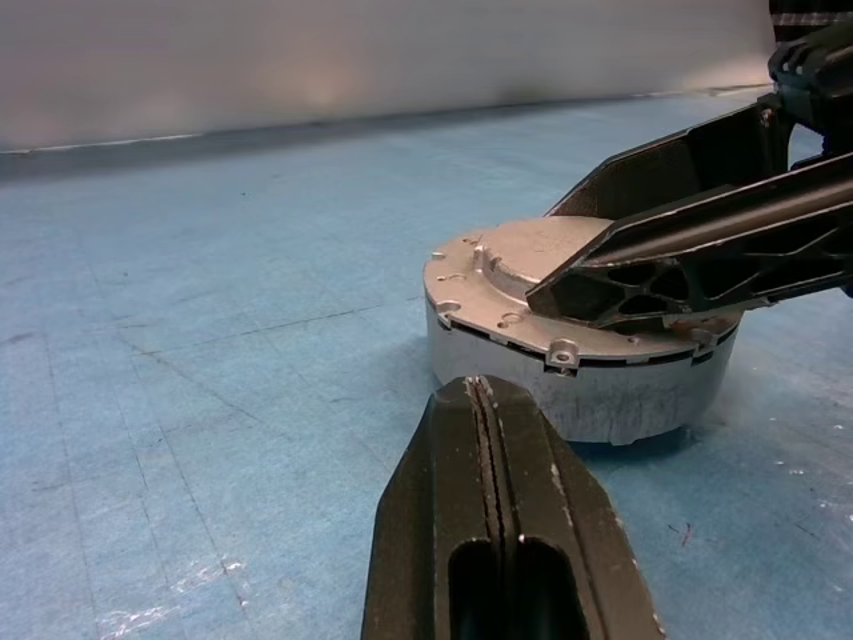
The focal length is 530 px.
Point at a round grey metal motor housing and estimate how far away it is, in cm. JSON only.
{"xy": [615, 387], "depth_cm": 12.1}
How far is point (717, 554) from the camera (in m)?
0.115
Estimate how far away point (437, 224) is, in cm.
29.7
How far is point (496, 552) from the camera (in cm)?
6.1
